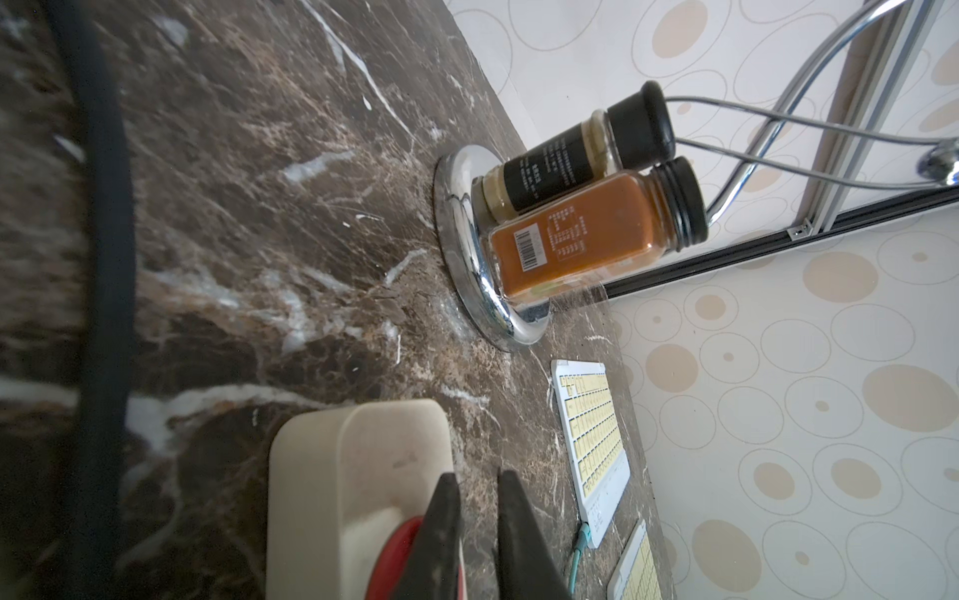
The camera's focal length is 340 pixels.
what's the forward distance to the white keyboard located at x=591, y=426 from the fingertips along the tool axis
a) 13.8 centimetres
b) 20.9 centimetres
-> b)
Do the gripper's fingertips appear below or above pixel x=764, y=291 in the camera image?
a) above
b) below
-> b)
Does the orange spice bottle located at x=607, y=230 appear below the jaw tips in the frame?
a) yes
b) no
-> b)
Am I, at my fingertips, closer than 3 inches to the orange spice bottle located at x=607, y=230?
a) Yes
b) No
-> b)
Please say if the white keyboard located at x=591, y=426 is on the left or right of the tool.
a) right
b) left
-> a)
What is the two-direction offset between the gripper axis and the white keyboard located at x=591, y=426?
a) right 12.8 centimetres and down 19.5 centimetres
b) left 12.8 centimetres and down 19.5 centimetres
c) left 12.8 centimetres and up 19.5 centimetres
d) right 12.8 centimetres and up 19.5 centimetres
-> a)
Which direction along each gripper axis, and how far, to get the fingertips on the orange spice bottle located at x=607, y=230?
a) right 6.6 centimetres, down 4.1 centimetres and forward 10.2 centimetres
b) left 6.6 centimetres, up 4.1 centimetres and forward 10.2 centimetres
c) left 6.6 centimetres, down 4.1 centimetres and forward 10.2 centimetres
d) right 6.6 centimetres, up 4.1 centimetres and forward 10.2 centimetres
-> d)
